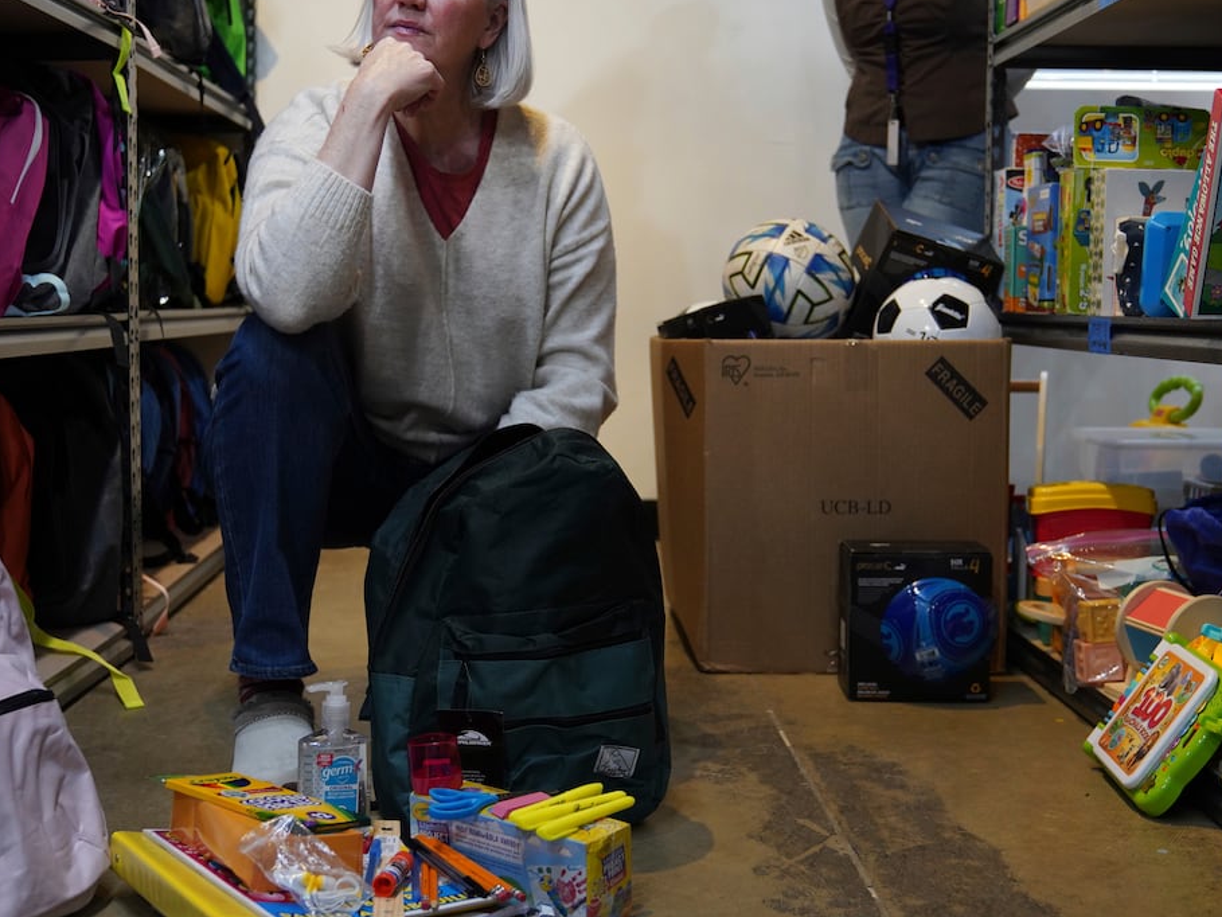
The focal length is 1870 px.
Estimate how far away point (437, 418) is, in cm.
223.7
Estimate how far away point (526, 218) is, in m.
2.246
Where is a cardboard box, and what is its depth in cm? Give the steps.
Position in the image: (816, 477)
Endpoints: (666, 577), (1010, 348)
Size in pixels = √((1010 - 666)² + (577 - 348)²) = 413 px
Physical size ≈ 58.3 cm
Distance = focal length · physical size / size in pixels = 1870 · 58.3 / 413 = 264.0 cm
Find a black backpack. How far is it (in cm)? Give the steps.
Position in the image: (522, 620)
Endpoints: (483, 439), (561, 788)
Size in pixels = √((561 - 483)² + (788 - 439)²) = 358 px
Physical size ≈ 36.6 cm
Distance = focal length · physical size / size in pixels = 1870 · 36.6 / 358 = 191.2 cm
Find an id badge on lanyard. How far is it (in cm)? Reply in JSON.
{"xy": [890, 26], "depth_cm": 340.8}
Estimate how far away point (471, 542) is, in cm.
191.8
